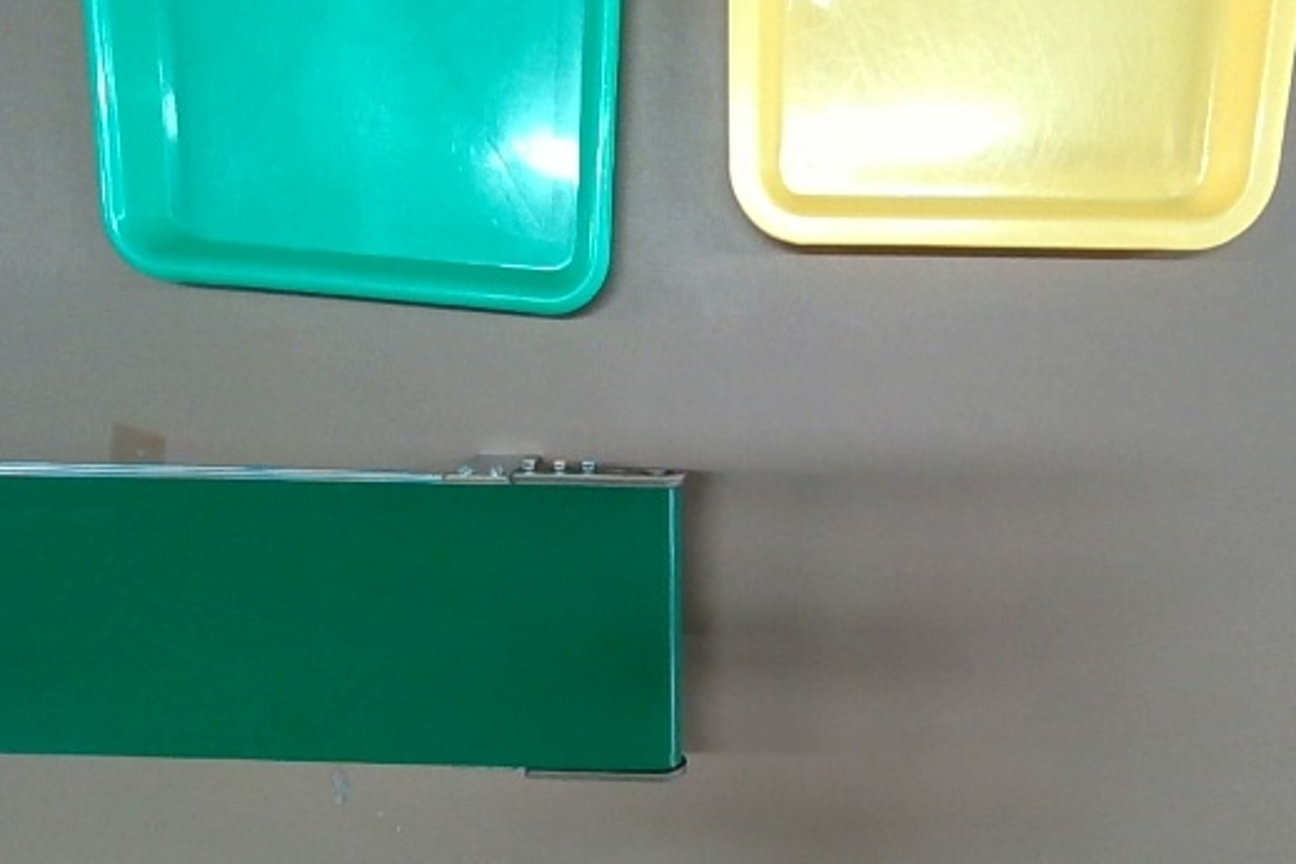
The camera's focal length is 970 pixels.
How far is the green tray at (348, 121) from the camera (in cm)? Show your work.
Actual size ≈ 25.4 cm
Edges: (96, 129), (615, 129)
Apparent size = 615 − 96 = 519 px
Depth = focal length × actual size ÷ apparent size = 970 × 25.4 ÷ 519 = 47.5 cm
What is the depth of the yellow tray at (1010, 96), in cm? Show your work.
Actual size ≈ 26.5 cm
Edges: (730, 98), (1287, 98)
Apparent size = 1287 − 730 = 557 px
Depth = focal length × actual size ÷ apparent size = 970 × 26.5 ÷ 557 = 46.1 cm
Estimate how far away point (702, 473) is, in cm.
53.0
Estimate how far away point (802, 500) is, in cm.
53.3
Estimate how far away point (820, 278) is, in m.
0.503
